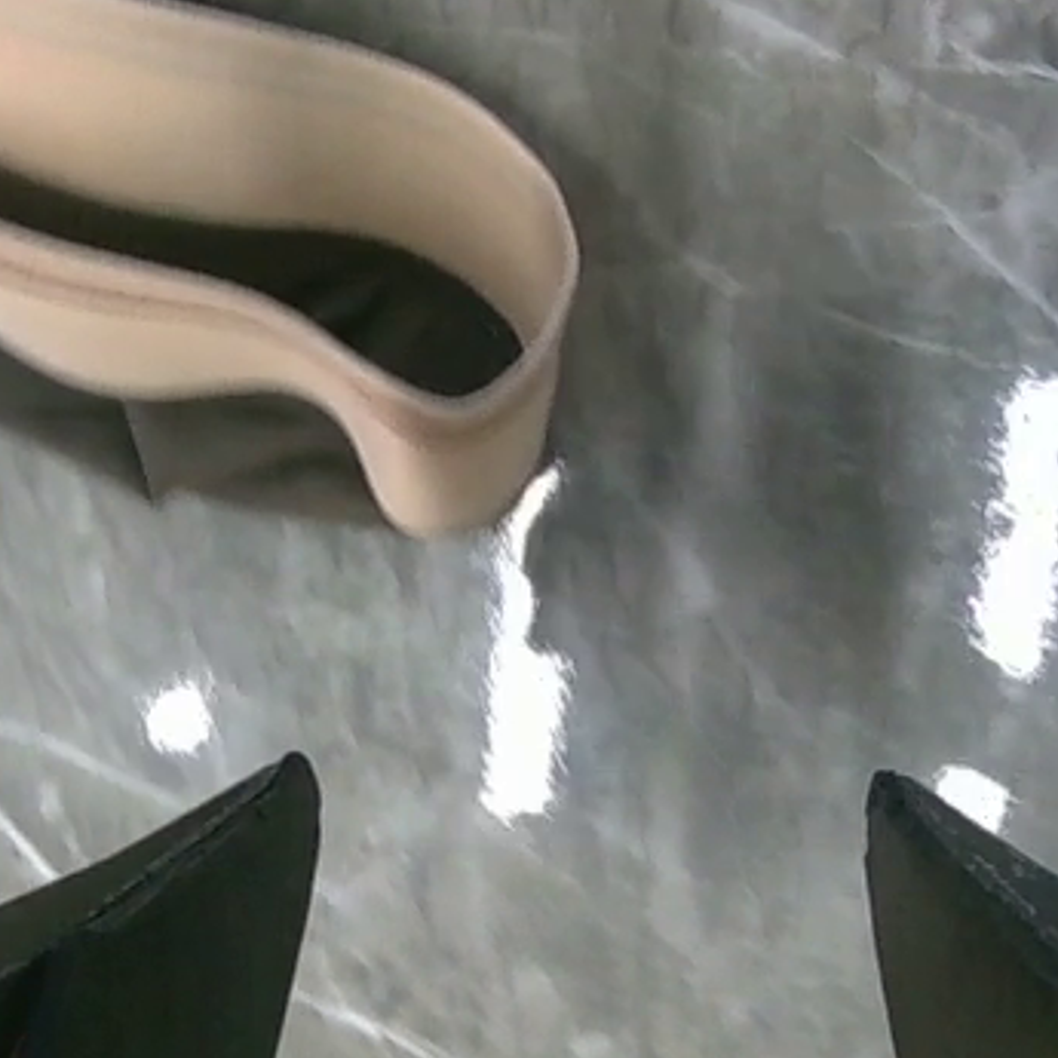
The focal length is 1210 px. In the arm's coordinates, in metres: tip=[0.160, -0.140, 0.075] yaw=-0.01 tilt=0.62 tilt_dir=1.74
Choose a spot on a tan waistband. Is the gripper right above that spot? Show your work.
Tan waistband: at (111, 96)
Going straight down, the gripper lands at: (656, 653)
Gap right in the image ≈ -0.069 m
Gap up in the image ≈ 0.086 m
Image right, in the arm's axes = (cos(yaw), sin(yaw)) = (cos(-0.01), sin(-0.01)) = (1.000, -0.010)
Image up, in the arm's axes = (-sin(yaw), cos(yaw)) = (0.010, 1.000)
Move = gap right × image right + gap up × image up = -0.069 × (1.000, -0.010) + 0.086 × (0.010, 1.000) = (-0.068, 0.087) m
Target = tip + move = (0.160, -0.140) + (-0.068, 0.087) = (0.092, -0.053) m
Distance to move = √((-0.068)² + 0.087²) = 0.110 m
Lined up (within 0.02 m)? 0.110 ≥ 0.02, so no
